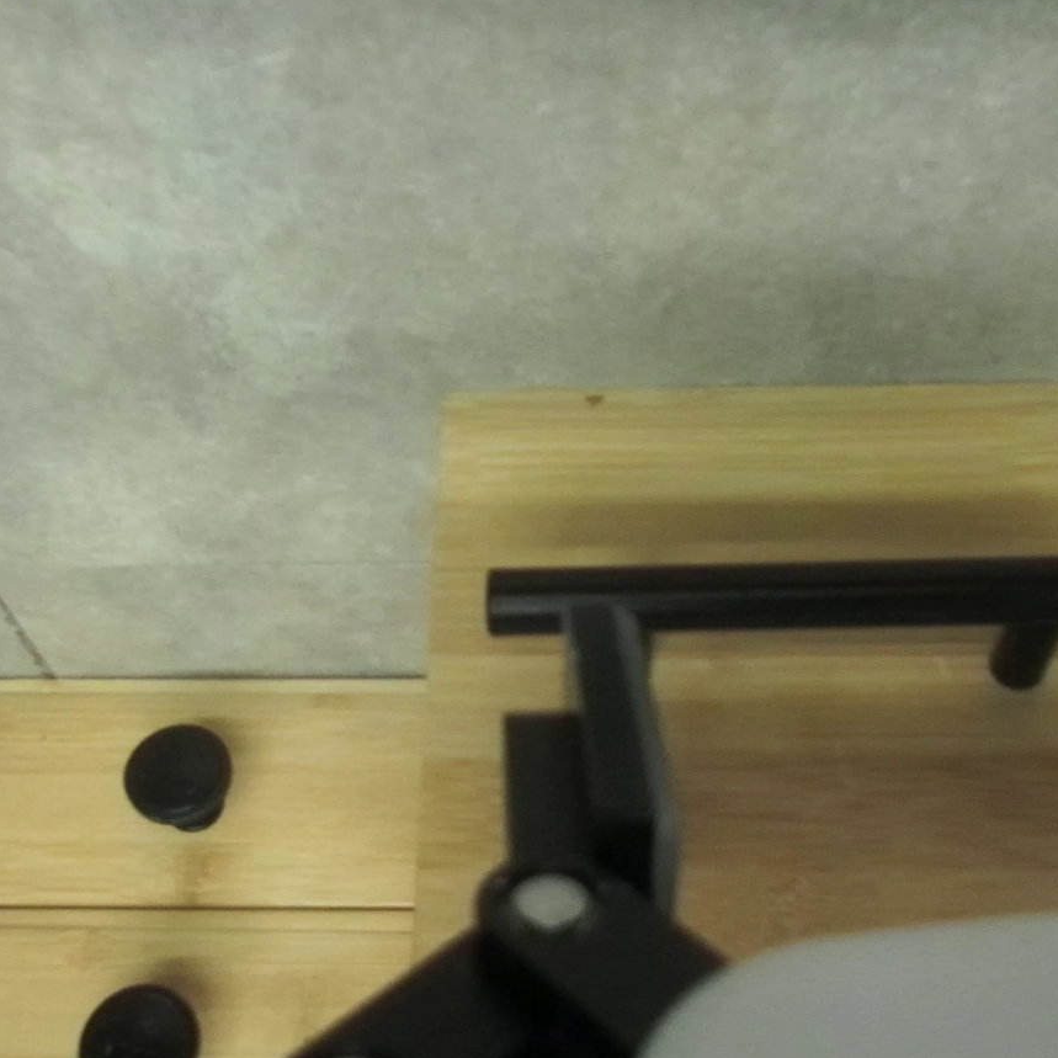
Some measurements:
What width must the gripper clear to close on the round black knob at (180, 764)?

approx. 3.1cm

